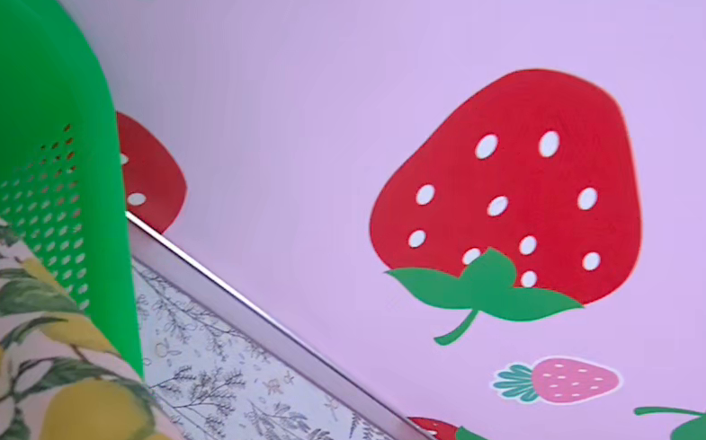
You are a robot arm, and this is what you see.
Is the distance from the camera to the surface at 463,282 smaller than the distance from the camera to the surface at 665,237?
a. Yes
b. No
b. No
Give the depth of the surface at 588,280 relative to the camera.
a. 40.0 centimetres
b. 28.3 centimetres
a. 40.0 centimetres
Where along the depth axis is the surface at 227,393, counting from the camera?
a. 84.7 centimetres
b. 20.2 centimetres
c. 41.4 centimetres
c. 41.4 centimetres
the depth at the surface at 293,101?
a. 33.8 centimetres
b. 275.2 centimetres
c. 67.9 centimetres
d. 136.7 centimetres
a. 33.8 centimetres
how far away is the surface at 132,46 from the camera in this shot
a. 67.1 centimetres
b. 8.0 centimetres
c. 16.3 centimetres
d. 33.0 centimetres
d. 33.0 centimetres
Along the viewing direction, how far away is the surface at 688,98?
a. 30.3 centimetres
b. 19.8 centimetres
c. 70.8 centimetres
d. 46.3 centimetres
a. 30.3 centimetres
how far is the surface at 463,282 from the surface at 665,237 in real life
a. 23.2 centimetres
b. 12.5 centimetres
b. 12.5 centimetres
